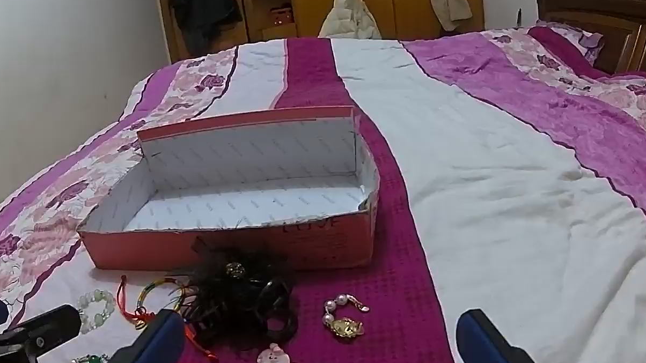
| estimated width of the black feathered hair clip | 6.5 cm. |
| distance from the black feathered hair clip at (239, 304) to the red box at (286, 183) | 21.2 cm. |
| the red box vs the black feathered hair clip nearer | The black feathered hair clip. |
